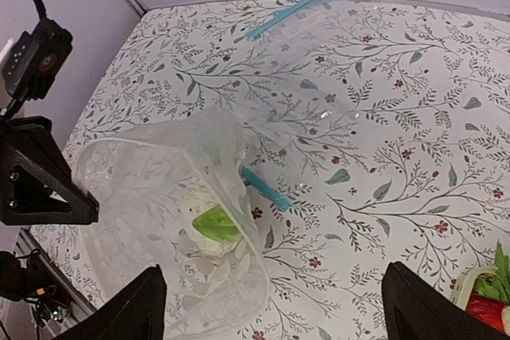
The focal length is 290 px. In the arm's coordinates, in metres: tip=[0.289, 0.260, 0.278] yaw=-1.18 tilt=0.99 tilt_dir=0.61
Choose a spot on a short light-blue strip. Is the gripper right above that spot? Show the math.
Short light-blue strip: at (264, 190)
Spot straight below the gripper: (346, 280)
Error right in the image ~ -0.100 m
Error up in the image ~ 0.130 m
Image right, in the arm's axes = (cos(yaw), sin(yaw)) = (cos(-1.18), sin(-1.18)) = (0.381, -0.925)
Image up, in the arm's axes = (-sin(yaw), cos(yaw)) = (0.925, 0.381)
Move = error right * image right + error up * image up = -0.100 * (0.381, -0.925) + 0.130 * (0.925, 0.381) = (0.082, 0.142) m
Goal = tip + move = (0.289, 0.260) + (0.082, 0.142) = (0.371, 0.402) m
Length of the move = sqrt(0.082**2 + 0.142**2) = 0.164 m
Lined up (within 0.02 m)? 0.164 >= 0.02, so no
